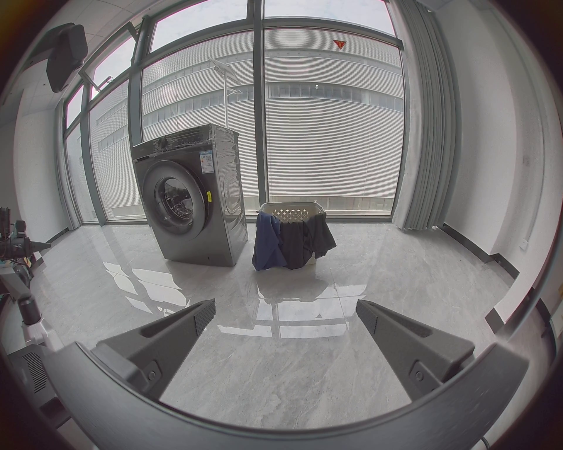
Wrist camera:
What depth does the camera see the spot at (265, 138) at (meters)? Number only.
1.279
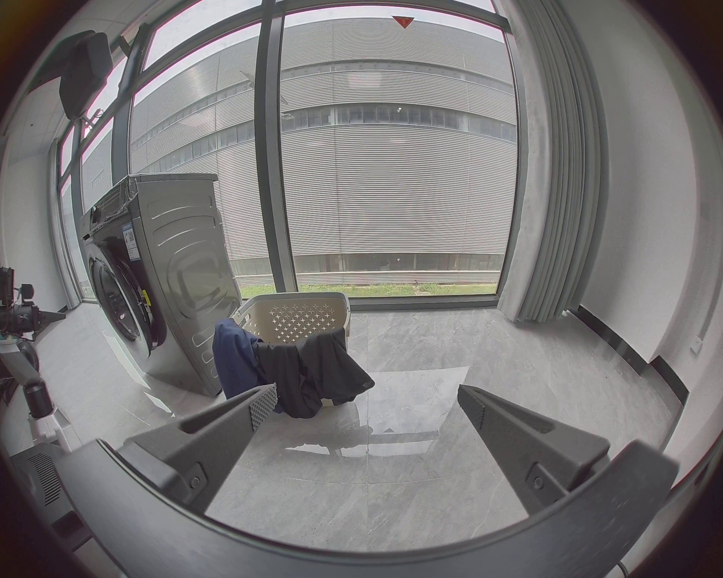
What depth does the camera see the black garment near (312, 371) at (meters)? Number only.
0.477
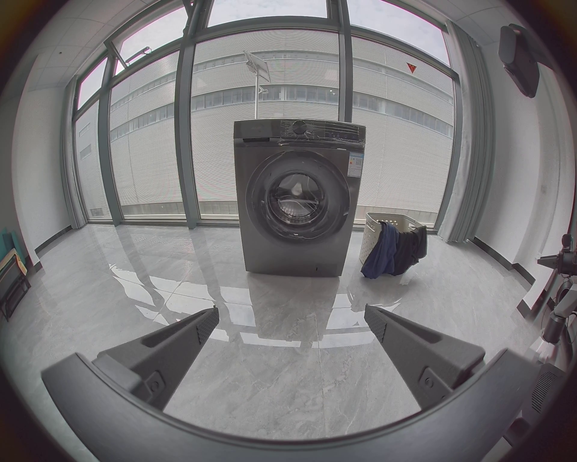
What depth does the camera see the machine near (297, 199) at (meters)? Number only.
0.729
